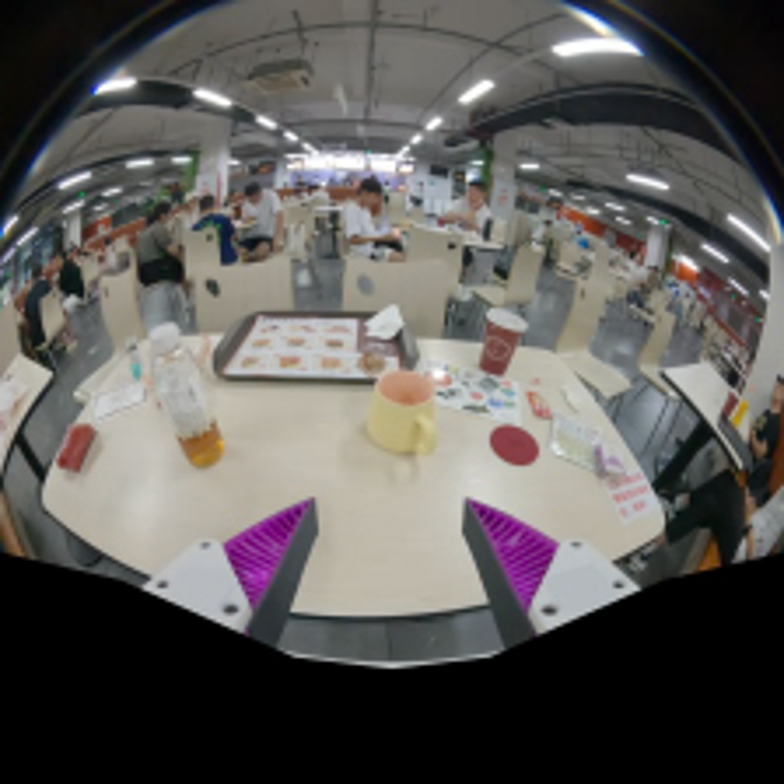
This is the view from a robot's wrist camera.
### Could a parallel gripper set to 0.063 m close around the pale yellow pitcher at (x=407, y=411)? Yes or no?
no

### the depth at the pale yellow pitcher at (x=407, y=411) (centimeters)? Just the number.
40.1

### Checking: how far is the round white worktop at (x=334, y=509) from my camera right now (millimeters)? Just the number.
362

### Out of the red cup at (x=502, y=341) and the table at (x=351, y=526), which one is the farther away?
red cup

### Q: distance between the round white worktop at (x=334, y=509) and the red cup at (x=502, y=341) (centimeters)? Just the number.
45.3

